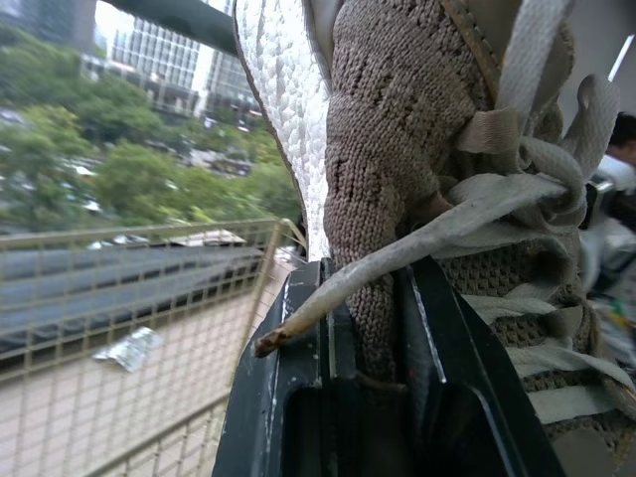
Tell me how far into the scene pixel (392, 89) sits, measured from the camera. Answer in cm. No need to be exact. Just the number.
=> 8
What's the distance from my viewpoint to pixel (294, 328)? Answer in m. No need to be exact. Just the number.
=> 0.06
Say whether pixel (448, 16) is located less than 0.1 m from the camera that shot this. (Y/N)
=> Y.
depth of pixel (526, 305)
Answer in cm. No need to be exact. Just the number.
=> 10
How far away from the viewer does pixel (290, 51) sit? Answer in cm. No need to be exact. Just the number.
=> 12
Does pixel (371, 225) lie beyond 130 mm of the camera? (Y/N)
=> N.
